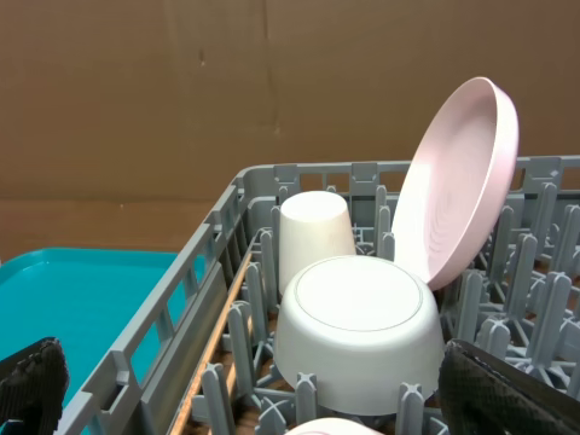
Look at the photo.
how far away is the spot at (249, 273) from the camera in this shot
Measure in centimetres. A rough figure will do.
32 cm
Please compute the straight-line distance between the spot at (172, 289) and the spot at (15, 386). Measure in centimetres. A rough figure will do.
21 cm
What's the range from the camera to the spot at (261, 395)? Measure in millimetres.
285 mm
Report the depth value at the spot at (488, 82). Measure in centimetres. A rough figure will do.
30 cm
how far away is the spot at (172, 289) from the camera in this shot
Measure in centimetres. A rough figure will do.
28 cm
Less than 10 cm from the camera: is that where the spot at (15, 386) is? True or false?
true
